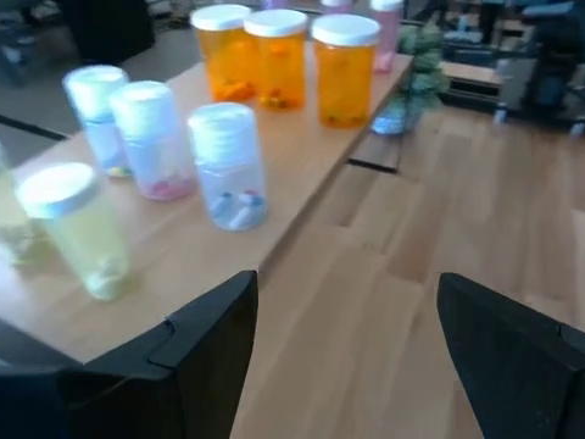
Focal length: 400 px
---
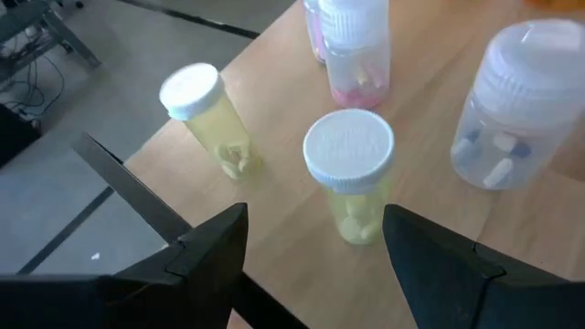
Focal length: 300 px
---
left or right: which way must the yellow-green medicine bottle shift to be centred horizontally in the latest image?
right
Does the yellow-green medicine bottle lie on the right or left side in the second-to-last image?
left
